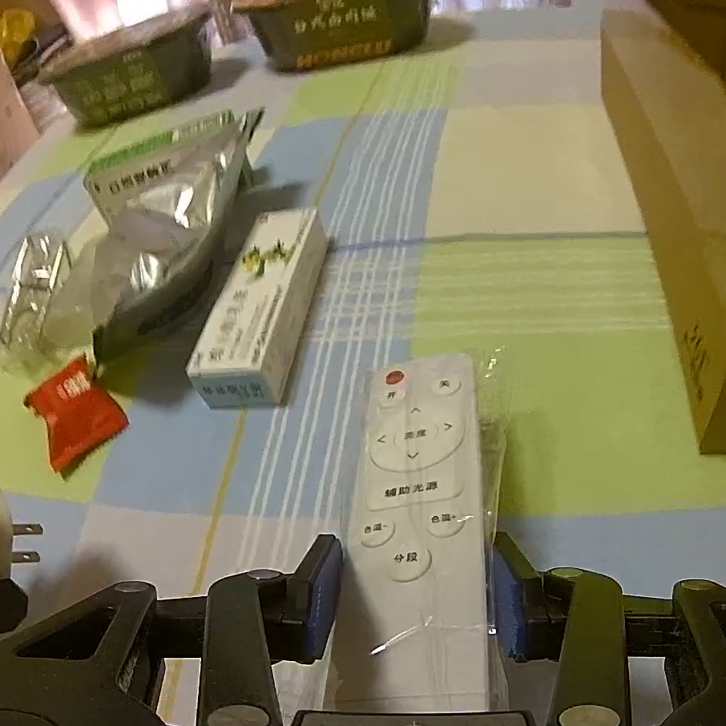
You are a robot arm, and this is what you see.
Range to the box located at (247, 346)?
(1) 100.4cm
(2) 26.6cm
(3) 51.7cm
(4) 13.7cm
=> (2)
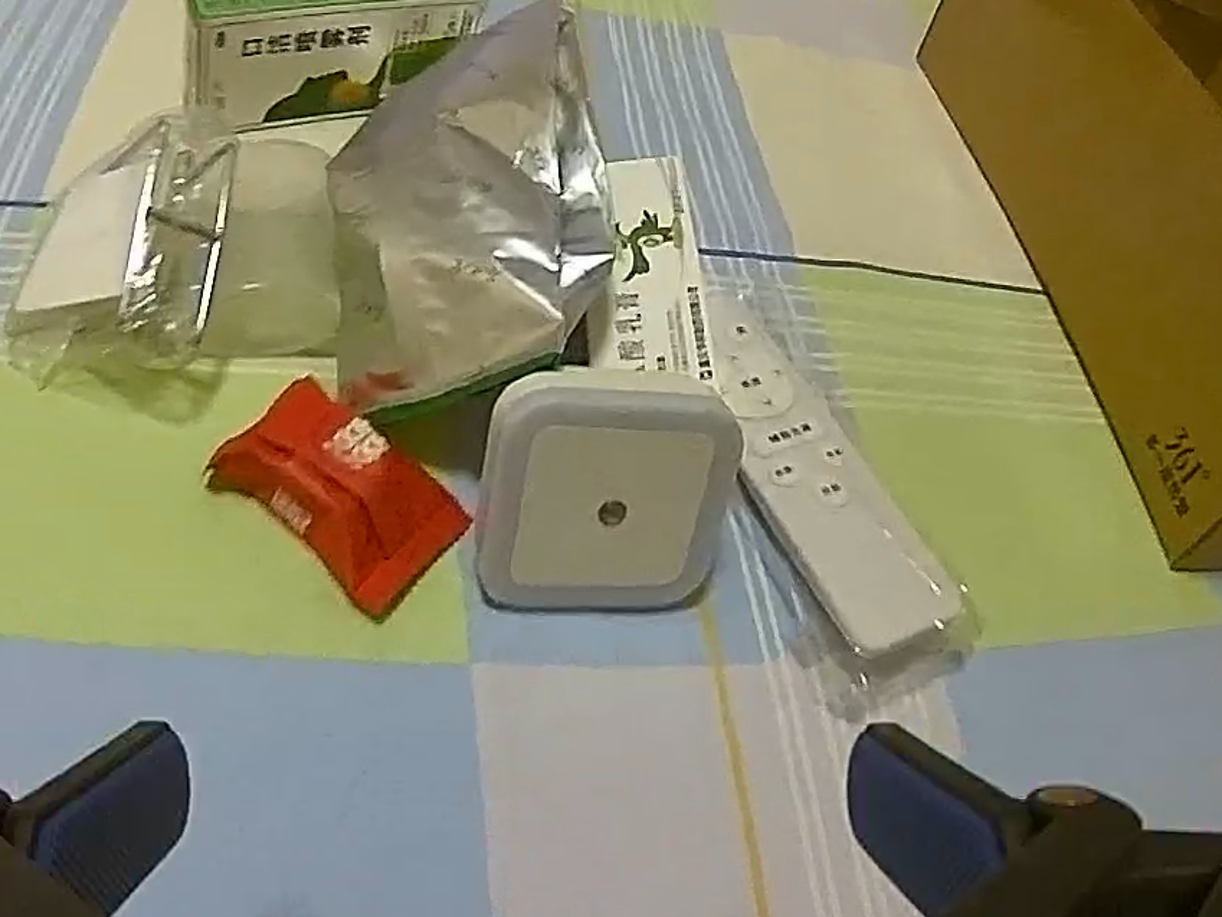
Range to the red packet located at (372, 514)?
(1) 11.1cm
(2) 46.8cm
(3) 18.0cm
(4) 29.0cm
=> (4)
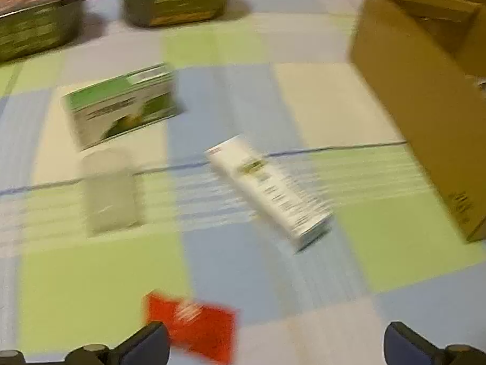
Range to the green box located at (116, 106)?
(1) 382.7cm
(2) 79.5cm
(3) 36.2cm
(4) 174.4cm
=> (3)
